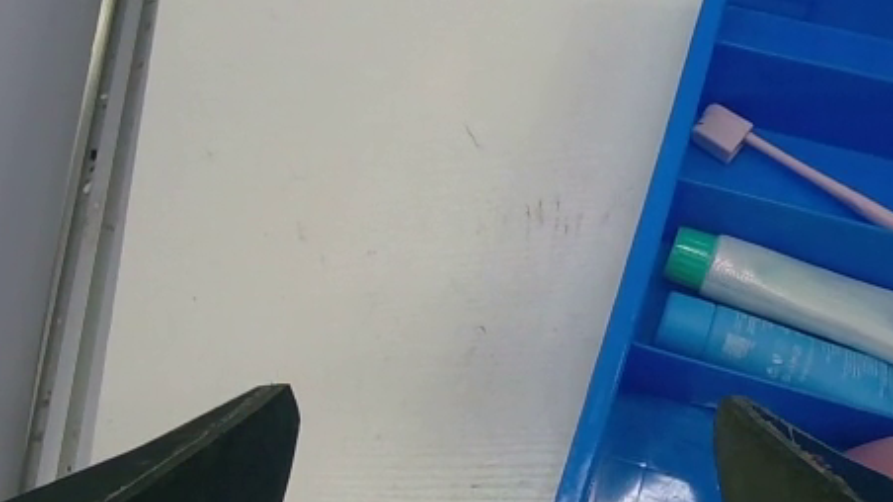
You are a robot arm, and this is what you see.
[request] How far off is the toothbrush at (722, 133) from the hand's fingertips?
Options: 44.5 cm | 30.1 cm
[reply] 30.1 cm
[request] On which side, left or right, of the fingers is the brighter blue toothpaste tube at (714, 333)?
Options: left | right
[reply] right
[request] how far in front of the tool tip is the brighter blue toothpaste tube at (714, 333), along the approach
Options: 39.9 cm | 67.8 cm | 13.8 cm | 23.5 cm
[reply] 13.8 cm
